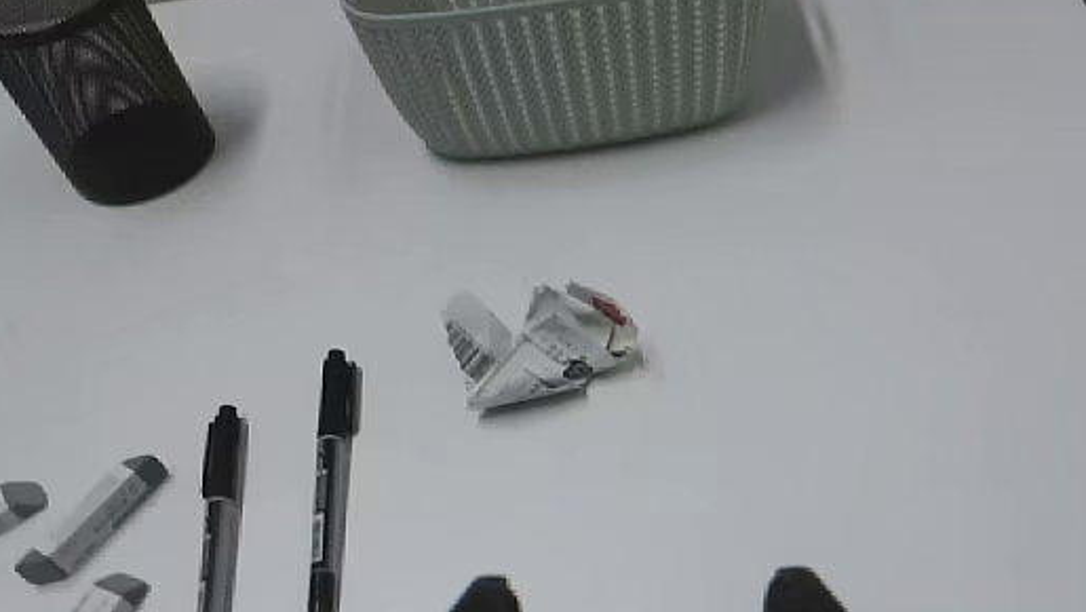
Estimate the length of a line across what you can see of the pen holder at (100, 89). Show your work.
Actual span ≈ 7.4 cm
Edges: (22, 110), (162, 36)
Span in pixels = √((162 - 22)² + (110 - 36)²) = 158 px
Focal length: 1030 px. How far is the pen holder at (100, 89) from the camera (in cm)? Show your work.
Depth = focal length × actual span / span in pixels = 1030 × 7.4 / 158 = 48.2 cm
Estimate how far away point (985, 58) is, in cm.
53.6
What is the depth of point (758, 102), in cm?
53.6
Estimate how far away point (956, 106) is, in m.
0.52
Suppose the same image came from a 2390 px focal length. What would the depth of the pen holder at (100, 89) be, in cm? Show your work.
Depth = focal length × actual span / span in pixels = 2390 × 7.4 / 158 = 111.9 cm
